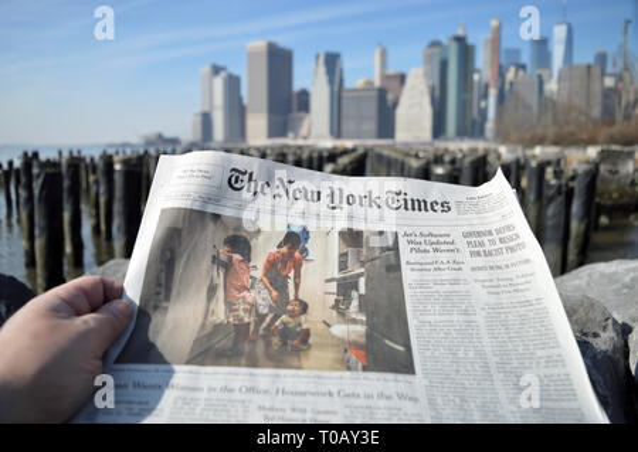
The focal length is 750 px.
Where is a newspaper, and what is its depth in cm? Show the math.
Position in the image: (356, 313)
Edge pixels: (126, 284), (569, 326)
Size in the image = sqrt((569 - 126)^2 + (326 - 284)^2) = 445 px
Actual size: about 30.0 cm
Distance = focal length * actual size / size in the image = 750 * 30.0 / 445 = 50.6 cm
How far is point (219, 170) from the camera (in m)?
0.55
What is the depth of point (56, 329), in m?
0.45
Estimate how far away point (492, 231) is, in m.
0.55
